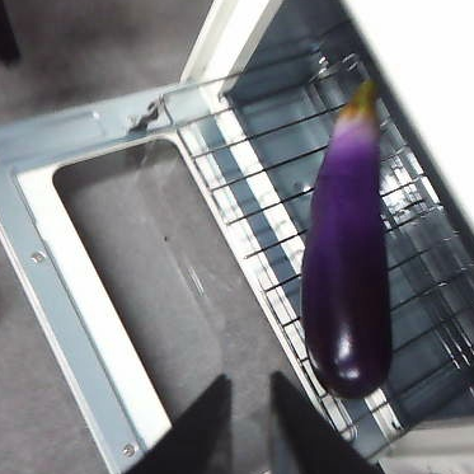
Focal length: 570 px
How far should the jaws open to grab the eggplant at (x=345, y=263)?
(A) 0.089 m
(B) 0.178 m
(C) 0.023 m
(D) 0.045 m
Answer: (D) 0.045 m
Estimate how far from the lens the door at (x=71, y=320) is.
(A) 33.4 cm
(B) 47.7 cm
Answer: (A) 33.4 cm
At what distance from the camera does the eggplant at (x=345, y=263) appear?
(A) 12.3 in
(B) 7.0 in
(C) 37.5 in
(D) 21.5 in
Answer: (A) 12.3 in
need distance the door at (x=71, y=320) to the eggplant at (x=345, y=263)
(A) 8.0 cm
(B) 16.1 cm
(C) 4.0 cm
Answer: (B) 16.1 cm
